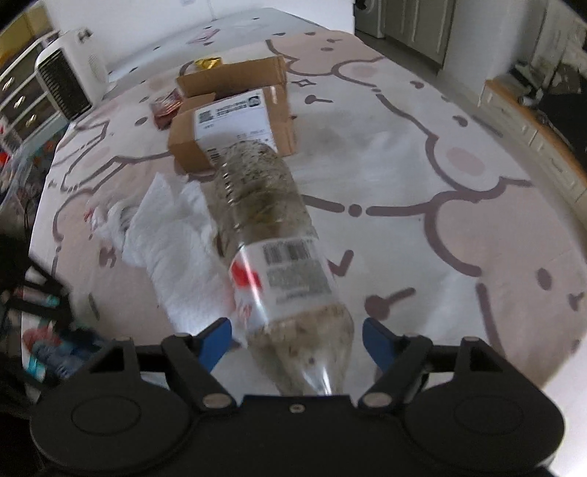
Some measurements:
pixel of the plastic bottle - (278, 257)
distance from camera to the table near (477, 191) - 0.249 metres
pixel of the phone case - No phone case in view
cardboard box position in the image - (234, 121)
